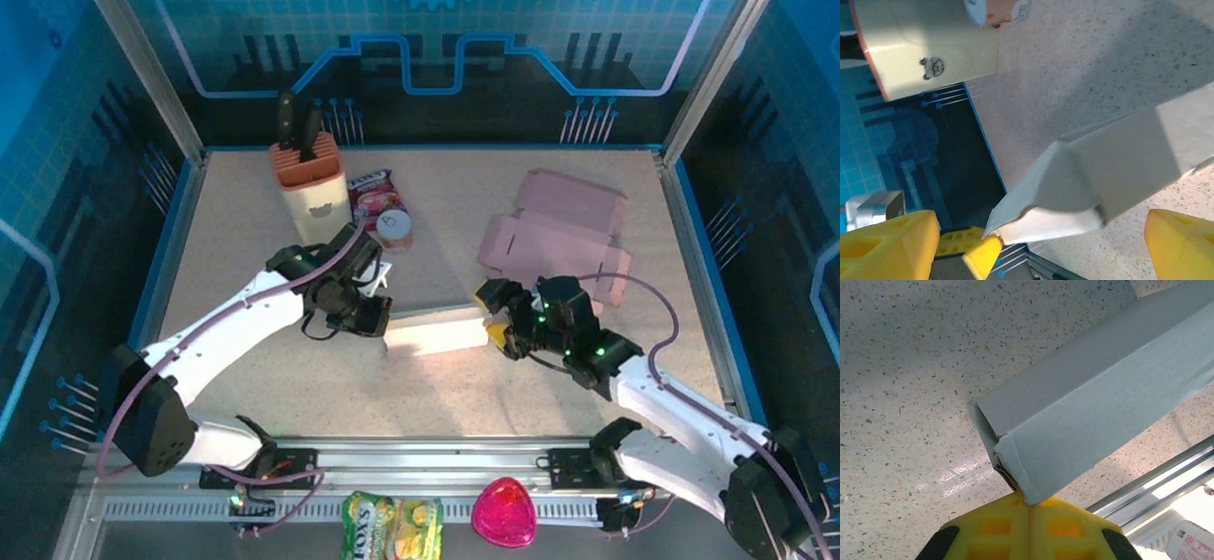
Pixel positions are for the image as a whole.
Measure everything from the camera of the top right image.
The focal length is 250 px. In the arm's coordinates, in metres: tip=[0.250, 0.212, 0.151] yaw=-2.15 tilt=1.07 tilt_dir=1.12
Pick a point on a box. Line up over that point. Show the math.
Box: pixel (1133, 159)
Going straight down, the gripper lands at: (1060, 213)
Error right in the picture ≈ 0.009 m
Error up in the picture ≈ 0.024 m
Picture right, in the arm's axes = (cos(yaw), sin(yaw)) = (cos(-2.15), sin(-2.15)) = (-0.547, -0.837)
Picture up, in the arm's axes = (-sin(yaw), cos(yaw)) = (0.837, -0.547)
Move = error right · picture right + error up · picture up = 0.009 · (-0.547, -0.837) + 0.024 · (0.837, -0.547) = (0.015, -0.021) m
Target = tip + move = (0.250, 0.212) + (0.015, -0.021) = (0.265, 0.191) m
Distance to move = √(0.015² + (-0.021)²) = 0.026 m
Already lined up (within 0.02 m)? 0.026 ≥ 0.02, so no
